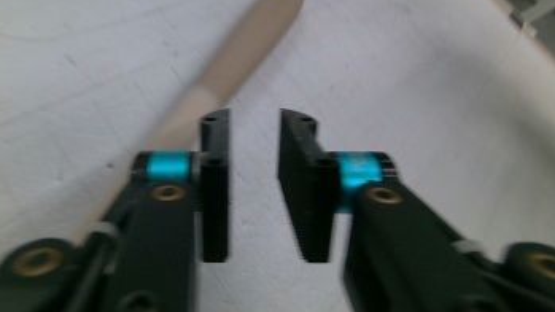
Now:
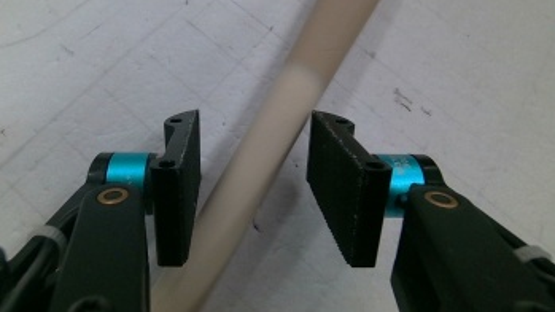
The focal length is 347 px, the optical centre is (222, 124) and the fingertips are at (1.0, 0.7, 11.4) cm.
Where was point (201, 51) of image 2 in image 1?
[176, 93]
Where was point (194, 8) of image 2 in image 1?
[180, 61]
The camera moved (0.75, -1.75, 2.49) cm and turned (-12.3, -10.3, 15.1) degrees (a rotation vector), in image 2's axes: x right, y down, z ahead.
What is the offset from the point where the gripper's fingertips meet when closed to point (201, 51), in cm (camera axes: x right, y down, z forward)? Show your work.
In image 1: (176, 93)
Lens distortion: small
Corrected for the turn = (176, 93) rotated by (12.3, 10.3, -15.1) degrees = (221, 22)
Shift in y = 22 - 51 = -29 px
Pixels from centre = 22 - 124 = -102 px
Depth = (focal length × move down - pixels from centre × move ahead) / shift = (347 × (-1.75) - (-102) × 2.49) / (-29) = (-607.25 - (-253.98)) / (-29) = -353.27 / (-29) = 12.2 cm
Right of the camera = (x - centre x) × depth / focal length = (201 - 222) × 12.2 / 347 = -0.7 cm
Down from the camera = (y - centre y) × depth / focal length = (51 - 124) × 12.2 / 347 = -2.6 cm
From the fingertips = (right, down, depth) - fingertips = (-0.7, -2.6, 12.2) - (1.0, 0.7, 11.4) = (-1.7, -3.3, 0.8) cm
Would the fingertips close on that exact spot? no
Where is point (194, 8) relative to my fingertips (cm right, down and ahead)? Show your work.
In image 1: (180, 61)
Lens distortion: small
Corrected for the turn = (180, 61) rotated by (12.3, 10.3, -15.1) degrees = (216, -13)
Shift in x = 216 - 194 = 22 px
Pixels from centre = 216 - 222 = -6 px
Depth = (focal length × move right - pixels from centre × move ahead) / shift = (347 × 0.75 - (-6) × 2.49) / 22 = (260.25 - (-14.94)) / 22 = 275.19 / 22 = 12.5 cm
Right of the camera = (x - centre x) × depth / focal length = (194 - 222) × 12.5 / 347 = -1.0 cm
Down from the camera = (y - centre y) × depth / focal length = (8 - 124) × 12.5 / 347 = -4.2 cm
From the fingertips = (right, down, depth) - fingertips = (-1.0, -4.2, 12.5) - (1.0, 0.7, 11.4) = (-2.0, -4.9, 1.1) cm
Would the fingertips close on that exact spot? no
